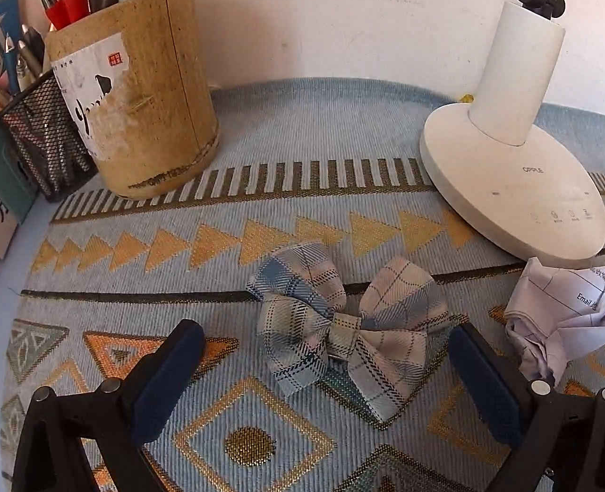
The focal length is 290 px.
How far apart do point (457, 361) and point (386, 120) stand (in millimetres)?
177

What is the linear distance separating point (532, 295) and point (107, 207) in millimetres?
247

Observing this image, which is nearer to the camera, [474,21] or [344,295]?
[344,295]

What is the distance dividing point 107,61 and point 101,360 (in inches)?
5.55

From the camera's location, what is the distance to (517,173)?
0.145 metres

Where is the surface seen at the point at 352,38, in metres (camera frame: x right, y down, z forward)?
(0.036, -0.159, 0.181)

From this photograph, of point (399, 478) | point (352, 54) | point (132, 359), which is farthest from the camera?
point (352, 54)

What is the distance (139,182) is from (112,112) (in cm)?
5.0

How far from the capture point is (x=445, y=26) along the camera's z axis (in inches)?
6.35

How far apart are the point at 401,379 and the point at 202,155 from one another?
165 millimetres

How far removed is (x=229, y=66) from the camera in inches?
7.84

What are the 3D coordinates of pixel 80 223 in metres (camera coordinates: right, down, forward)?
(-0.156, -0.015, 0.161)

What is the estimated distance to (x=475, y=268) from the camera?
0.418 feet

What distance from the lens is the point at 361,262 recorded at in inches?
5.30

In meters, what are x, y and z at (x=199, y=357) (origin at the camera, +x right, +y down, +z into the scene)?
(-0.041, 0.044, 0.104)

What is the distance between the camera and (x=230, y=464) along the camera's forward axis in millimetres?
86

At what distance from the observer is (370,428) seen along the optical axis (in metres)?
0.092

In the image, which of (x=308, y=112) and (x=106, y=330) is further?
(x=308, y=112)

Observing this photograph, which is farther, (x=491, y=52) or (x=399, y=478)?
(x=491, y=52)

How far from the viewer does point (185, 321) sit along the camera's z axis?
103 millimetres

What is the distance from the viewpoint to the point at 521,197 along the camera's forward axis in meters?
0.133

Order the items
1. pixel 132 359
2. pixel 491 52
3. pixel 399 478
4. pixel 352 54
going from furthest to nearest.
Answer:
pixel 352 54, pixel 491 52, pixel 132 359, pixel 399 478

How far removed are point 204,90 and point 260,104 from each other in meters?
0.073
